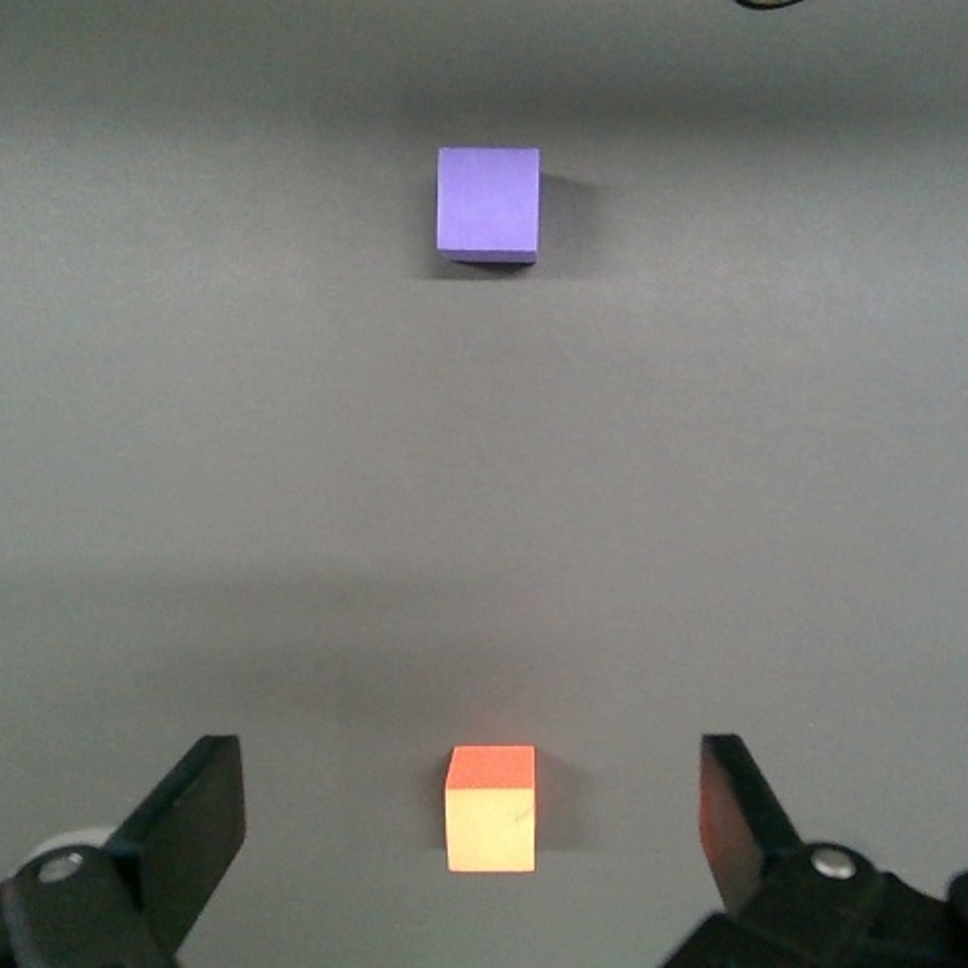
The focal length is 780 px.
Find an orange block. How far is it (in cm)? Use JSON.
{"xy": [491, 805], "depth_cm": 53.4}
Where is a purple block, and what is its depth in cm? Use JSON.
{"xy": [489, 204], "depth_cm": 47.2}
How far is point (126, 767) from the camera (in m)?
0.604
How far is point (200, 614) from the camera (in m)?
0.579
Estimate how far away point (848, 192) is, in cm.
51.2
